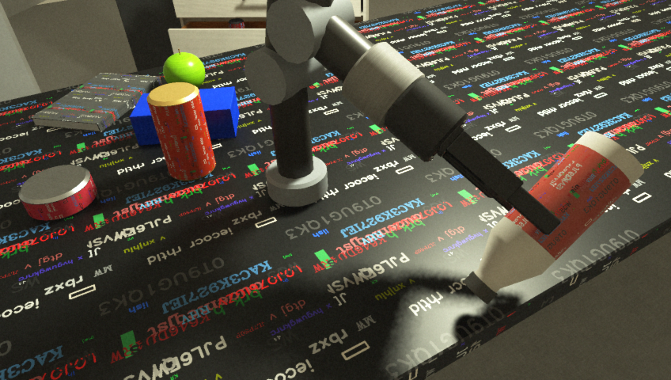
the can @ (58, 192) depth estimate: 0.579 meters
the can @ (58, 192) ↔ the bottle @ (566, 198) distance: 0.574 meters
the book @ (96, 102) z distance from camera: 0.831 meters
closest between the bottle @ (566, 198) and point (306, 62): The bottle @ (566, 198)
